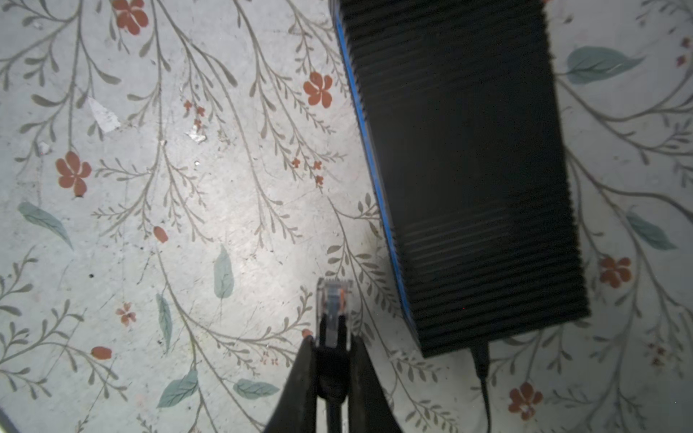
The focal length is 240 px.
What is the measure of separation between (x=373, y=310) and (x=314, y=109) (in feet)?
0.31

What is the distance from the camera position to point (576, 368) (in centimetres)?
12.4

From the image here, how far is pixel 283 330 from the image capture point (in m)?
0.12

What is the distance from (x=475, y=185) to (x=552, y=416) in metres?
0.13

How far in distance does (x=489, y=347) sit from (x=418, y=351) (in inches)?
1.41

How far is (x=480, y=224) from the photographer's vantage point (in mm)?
93

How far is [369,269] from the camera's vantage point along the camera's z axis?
0.12m

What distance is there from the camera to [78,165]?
11.6 centimetres

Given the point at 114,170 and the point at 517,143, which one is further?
the point at 114,170

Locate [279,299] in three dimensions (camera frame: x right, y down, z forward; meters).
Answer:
(-0.027, 0.042, 0.123)

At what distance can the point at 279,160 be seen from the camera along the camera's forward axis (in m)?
0.11

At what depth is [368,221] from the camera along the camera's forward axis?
0.12 m

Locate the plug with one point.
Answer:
[333,300]

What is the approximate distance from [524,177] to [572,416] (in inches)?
5.15

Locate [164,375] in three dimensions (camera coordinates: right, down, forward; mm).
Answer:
(-90, 82, 129)

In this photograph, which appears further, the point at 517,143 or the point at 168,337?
the point at 168,337

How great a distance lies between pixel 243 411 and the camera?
0.430 ft
